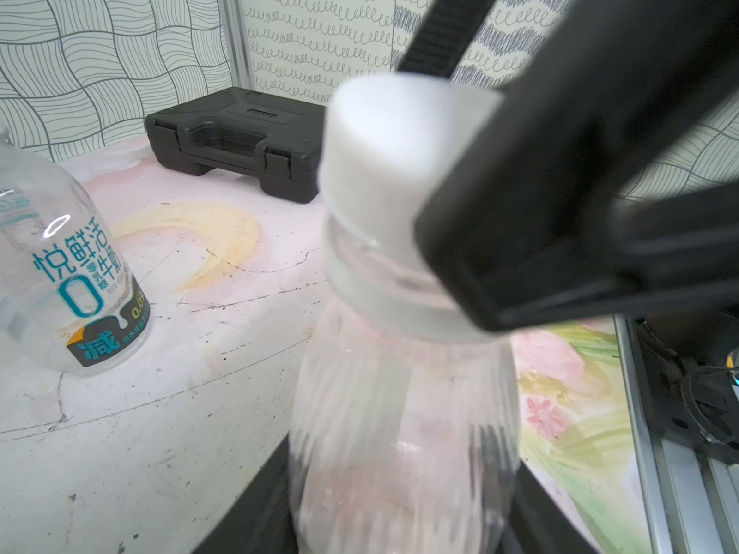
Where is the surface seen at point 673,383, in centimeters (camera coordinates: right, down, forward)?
(25.0, 8.2, 23.8)

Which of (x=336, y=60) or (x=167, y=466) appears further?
(x=336, y=60)

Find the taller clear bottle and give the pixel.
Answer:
[401, 421]

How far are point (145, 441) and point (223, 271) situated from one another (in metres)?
0.152

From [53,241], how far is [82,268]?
0.84 inches

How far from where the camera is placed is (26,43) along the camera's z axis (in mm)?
413

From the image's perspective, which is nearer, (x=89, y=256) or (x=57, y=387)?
(x=89, y=256)

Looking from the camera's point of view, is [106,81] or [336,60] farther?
[336,60]

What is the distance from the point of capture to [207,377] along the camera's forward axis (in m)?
0.243

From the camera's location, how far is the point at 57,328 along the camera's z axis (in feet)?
0.671

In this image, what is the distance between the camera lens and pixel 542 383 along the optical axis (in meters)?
0.250

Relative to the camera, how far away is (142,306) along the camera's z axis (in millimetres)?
252

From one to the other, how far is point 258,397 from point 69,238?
0.467ft

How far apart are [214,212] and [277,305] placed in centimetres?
17.3

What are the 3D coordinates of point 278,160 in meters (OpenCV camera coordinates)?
(-0.108, -0.132, 0.382)

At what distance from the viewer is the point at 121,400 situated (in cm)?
22.8

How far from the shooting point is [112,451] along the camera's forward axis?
206mm

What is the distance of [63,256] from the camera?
186 mm
